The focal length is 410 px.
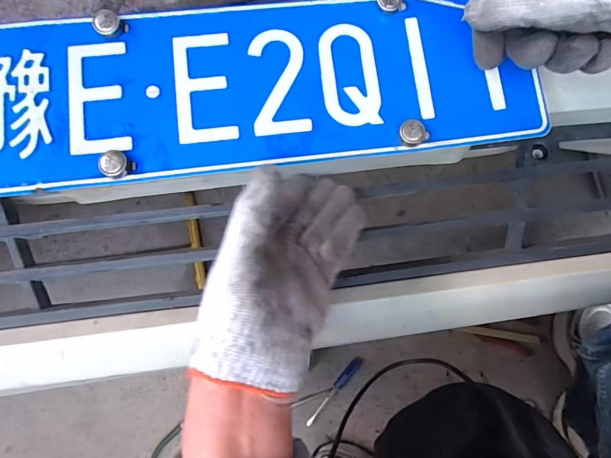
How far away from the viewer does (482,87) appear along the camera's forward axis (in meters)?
0.314

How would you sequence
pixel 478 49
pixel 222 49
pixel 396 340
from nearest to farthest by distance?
pixel 478 49
pixel 222 49
pixel 396 340

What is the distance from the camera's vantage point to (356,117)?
0.315 meters

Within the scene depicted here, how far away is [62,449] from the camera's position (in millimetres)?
749

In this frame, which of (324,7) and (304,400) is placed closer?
(324,7)

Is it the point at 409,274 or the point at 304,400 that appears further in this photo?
the point at 304,400

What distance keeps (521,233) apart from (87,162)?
363 mm

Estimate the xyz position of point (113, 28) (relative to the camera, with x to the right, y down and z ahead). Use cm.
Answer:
(-15.0, -15.8, 32.9)

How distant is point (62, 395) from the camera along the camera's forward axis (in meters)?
0.721

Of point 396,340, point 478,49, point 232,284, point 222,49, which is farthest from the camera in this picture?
point 396,340

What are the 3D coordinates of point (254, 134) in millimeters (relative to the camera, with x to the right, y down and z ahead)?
(-38, -73, 315)

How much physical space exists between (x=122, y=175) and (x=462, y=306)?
292 mm

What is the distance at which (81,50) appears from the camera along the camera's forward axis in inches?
12.94

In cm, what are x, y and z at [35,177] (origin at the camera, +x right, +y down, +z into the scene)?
(-19.7, -3.8, 31.4)

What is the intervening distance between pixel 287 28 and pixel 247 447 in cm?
30.0

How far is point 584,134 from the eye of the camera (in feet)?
1.181

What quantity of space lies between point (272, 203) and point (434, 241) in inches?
17.99

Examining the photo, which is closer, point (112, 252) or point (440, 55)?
point (440, 55)

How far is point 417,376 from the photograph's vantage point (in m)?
0.657

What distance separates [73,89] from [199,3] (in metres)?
0.200

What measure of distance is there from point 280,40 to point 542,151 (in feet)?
0.859

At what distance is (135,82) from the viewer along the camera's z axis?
0.326 metres

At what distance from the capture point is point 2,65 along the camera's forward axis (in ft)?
1.076
